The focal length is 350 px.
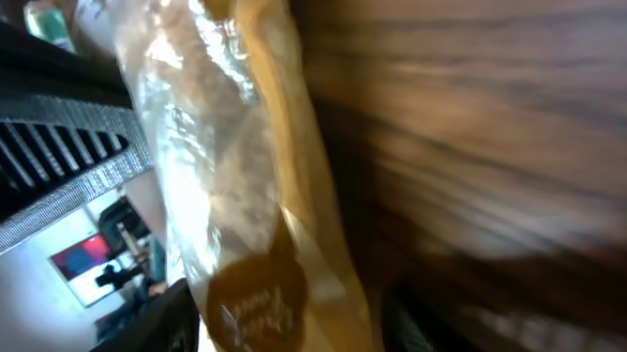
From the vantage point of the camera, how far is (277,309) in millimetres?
72

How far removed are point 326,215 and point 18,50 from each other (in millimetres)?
81

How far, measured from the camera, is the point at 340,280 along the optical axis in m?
0.074

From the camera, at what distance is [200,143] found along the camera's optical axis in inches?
2.75

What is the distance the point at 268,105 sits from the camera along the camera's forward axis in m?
0.066

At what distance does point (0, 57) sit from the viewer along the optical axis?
7.6 cm

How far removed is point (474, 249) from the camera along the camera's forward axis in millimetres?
68

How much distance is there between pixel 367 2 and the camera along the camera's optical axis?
0.061 m

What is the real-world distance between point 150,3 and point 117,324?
10.988ft

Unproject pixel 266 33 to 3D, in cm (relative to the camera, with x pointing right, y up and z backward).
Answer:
(-0.9, 2.7, -6.5)

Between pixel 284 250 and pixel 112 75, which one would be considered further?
pixel 112 75

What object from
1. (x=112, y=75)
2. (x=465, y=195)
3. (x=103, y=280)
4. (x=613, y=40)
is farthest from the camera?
(x=103, y=280)

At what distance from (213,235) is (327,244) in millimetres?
24

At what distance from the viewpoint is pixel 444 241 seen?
0.239ft

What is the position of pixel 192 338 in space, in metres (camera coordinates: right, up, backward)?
(-0.027, -0.037, -0.078)

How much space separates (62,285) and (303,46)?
3.855 meters

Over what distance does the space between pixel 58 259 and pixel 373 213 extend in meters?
3.766

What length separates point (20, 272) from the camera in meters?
2.964

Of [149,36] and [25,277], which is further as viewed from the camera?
[25,277]

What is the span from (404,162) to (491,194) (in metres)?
0.018

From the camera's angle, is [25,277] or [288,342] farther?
[25,277]

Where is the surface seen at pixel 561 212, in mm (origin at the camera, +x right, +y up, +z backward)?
(36, -5, -52)

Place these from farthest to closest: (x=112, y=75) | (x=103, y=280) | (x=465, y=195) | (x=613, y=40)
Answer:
(x=103, y=280), (x=112, y=75), (x=465, y=195), (x=613, y=40)
